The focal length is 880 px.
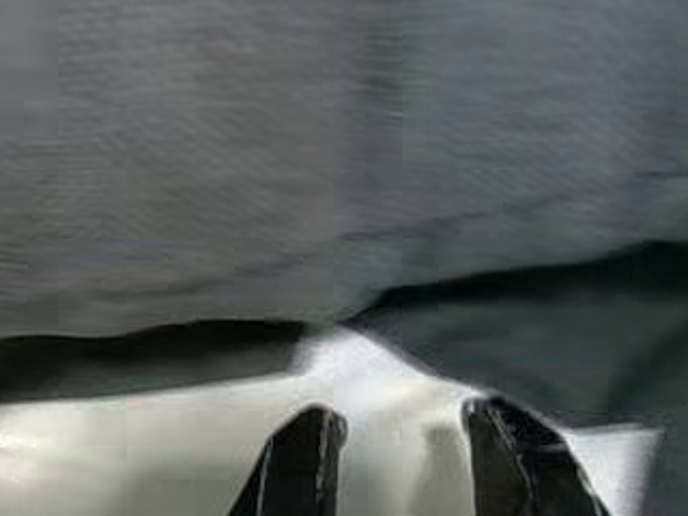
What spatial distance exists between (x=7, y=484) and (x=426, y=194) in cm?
8.3

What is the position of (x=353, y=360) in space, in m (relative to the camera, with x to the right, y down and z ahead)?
(0.002, 0.017, 0.142)

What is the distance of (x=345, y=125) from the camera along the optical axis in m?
0.092

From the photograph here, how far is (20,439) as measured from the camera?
13.9cm

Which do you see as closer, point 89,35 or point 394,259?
point 89,35

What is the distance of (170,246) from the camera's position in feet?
0.324

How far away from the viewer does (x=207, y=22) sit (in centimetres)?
8.3

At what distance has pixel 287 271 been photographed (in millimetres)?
110

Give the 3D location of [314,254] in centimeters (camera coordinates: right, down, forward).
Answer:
(-0.3, 0.0, 10.7)

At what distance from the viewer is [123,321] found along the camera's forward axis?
11.7cm

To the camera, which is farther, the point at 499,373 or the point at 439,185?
the point at 499,373

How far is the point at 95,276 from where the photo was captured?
0.101 m

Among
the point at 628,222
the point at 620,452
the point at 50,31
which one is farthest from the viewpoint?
the point at 620,452

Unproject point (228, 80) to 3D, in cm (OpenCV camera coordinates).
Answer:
(-1.1, -1.7, 8.6)

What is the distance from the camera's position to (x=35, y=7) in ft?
0.262

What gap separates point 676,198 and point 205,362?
0.077m

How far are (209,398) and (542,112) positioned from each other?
0.246ft

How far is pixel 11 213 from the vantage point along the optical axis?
0.296 feet

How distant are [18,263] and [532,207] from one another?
0.192 feet

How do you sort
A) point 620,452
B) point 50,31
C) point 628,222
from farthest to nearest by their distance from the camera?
1. point 620,452
2. point 628,222
3. point 50,31

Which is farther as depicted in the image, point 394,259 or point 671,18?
point 394,259

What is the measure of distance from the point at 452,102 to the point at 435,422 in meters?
0.063
